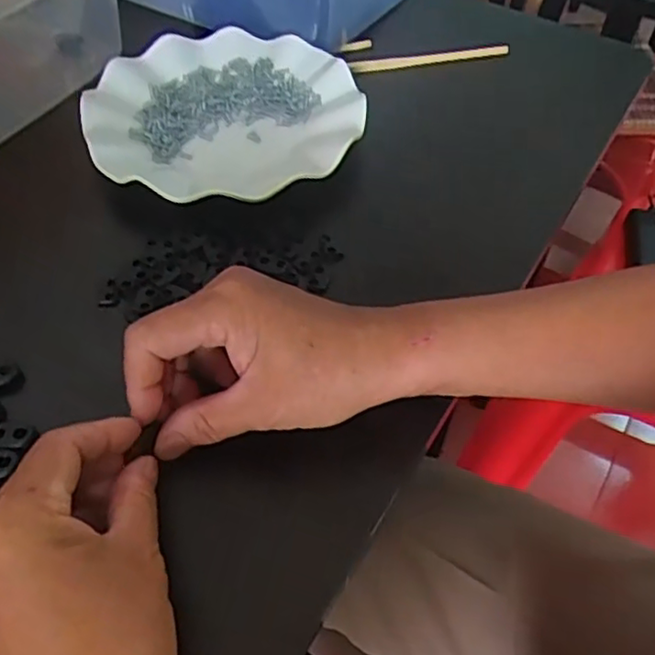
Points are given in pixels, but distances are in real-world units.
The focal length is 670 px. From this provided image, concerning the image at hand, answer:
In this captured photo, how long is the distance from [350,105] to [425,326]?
0.224 meters

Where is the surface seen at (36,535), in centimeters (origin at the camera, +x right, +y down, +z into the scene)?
(-9.5, 6.8, 21.6)

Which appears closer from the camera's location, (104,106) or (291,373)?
(291,373)

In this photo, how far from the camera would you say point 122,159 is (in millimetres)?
422

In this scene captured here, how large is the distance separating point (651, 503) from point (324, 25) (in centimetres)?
119.0

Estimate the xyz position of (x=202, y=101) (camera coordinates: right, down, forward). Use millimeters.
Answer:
(-90, -163, 480)

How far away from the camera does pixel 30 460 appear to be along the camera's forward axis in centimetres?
23.9

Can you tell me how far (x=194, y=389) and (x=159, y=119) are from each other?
0.230 m

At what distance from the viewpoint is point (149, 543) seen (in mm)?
254

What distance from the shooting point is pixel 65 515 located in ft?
0.750

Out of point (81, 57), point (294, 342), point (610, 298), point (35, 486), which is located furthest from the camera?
point (81, 57)

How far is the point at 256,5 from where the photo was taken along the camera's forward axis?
551 mm

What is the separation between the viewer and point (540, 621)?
388 millimetres

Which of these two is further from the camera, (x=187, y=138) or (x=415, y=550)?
(x=187, y=138)

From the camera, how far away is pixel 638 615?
0.383m

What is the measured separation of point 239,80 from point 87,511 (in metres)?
0.341

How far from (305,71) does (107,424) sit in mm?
325

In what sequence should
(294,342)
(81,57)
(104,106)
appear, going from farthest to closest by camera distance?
(81,57) → (104,106) → (294,342)

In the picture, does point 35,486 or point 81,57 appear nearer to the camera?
point 35,486

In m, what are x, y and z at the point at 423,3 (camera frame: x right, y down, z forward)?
(0.083, -0.280, 0.574)

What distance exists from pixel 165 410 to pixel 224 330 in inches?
2.38

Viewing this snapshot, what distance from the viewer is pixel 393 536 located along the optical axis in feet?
1.340

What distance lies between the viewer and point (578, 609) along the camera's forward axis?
38.9 centimetres
